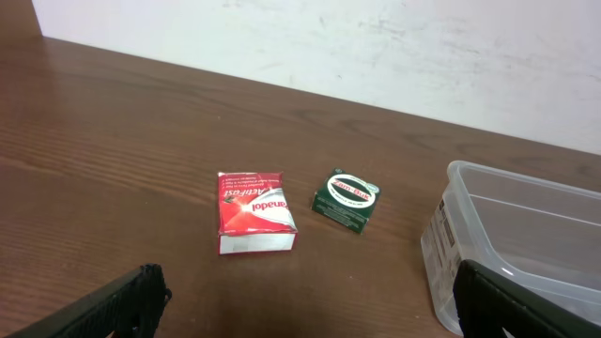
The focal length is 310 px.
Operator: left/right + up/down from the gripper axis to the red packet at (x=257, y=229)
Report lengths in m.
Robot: Left 0.039 meters, then down 0.092 meters.
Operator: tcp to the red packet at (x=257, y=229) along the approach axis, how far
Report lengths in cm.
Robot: Roughly 14.6 centimeters.
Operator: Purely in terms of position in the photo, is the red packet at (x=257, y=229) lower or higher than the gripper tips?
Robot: Higher.
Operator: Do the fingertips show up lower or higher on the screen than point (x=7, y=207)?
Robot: Lower.
